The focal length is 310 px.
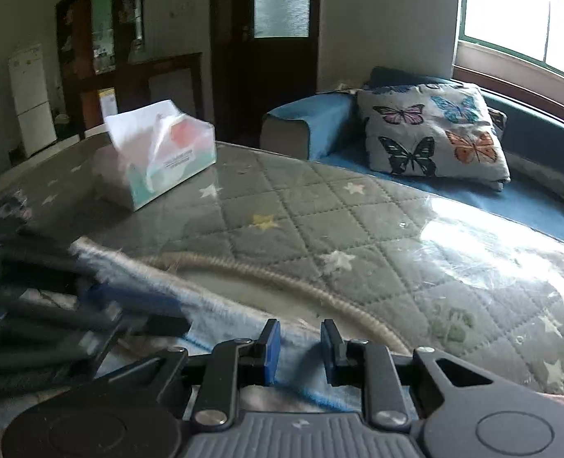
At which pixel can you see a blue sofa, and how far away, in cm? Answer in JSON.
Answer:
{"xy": [547, 204], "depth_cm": 98.6}

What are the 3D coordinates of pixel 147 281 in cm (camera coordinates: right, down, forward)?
(-9.7, 3.6, 20.3)

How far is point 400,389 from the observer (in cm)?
6.3

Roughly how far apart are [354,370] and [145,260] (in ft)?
0.625

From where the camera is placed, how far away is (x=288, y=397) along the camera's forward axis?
0.136 metres

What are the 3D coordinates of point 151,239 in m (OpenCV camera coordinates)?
(-0.112, 0.008, 0.247)

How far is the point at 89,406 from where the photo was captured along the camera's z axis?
0.050 m

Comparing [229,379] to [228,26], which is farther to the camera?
[228,26]

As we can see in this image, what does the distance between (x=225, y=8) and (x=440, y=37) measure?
1544mm

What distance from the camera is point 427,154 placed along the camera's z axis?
1070 mm

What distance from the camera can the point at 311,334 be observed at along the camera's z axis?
6.64 inches

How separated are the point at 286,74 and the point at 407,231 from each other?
6.562ft

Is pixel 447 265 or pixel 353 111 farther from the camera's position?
pixel 353 111

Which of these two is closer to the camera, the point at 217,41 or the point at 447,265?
the point at 447,265

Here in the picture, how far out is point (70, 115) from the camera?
3338mm

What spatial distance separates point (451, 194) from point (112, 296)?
1122 millimetres

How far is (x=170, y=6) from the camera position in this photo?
1912 mm

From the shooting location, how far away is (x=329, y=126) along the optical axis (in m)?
1.144

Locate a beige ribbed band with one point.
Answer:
(300,283)
